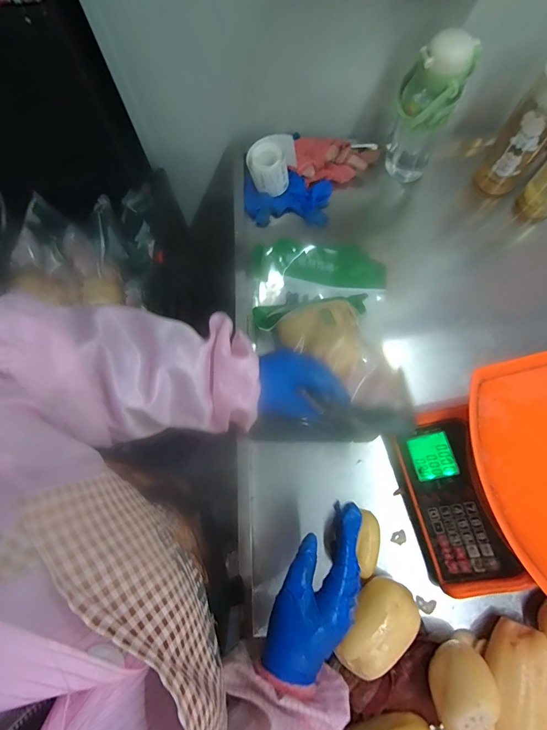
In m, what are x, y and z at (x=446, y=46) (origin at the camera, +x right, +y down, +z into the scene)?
(0.228, -0.420, 0.488)

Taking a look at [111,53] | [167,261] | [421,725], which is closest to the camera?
[421,725]

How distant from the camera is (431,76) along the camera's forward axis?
1.684 ft

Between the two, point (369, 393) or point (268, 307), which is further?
point (268, 307)

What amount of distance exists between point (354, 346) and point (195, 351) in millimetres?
209

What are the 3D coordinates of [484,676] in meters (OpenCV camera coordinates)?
(0.233, 0.343, 0.408)

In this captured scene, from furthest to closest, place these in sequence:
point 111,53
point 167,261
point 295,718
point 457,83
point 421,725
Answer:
point 167,261 > point 111,53 > point 457,83 > point 421,725 > point 295,718

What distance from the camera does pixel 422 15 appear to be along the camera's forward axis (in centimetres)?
55.5

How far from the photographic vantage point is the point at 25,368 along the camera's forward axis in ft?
0.913

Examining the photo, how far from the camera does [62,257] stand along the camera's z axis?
0.666m

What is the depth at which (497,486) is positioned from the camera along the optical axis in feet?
1.413

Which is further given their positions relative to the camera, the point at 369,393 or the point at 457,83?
the point at 457,83

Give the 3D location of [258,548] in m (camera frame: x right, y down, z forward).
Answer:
(-0.022, 0.274, 0.554)

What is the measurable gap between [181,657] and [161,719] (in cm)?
3.4

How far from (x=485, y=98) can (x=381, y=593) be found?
0.811 meters

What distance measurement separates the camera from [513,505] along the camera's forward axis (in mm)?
426

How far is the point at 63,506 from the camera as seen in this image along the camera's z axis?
0.729 feet

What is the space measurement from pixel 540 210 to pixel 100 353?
0.742m

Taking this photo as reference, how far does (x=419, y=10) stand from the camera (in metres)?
0.550

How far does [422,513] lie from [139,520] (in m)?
0.391

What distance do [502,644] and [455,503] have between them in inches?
6.65

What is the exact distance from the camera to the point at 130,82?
0.624 meters
